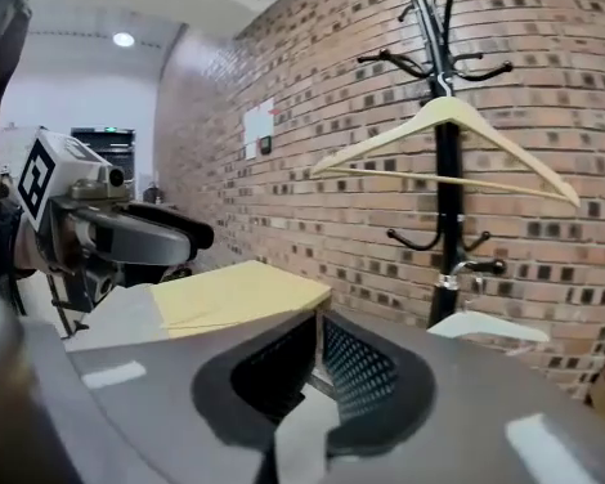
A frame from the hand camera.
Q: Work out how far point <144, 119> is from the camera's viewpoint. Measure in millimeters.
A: Its depth is about 3453 millimeters.
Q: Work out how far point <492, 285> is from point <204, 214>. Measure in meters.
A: Around 2.078 meters.
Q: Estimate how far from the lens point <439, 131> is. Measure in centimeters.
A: Approximately 25.4 centimeters.
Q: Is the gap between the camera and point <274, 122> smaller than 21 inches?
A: Nope.
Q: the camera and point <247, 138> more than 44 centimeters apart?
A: Yep.
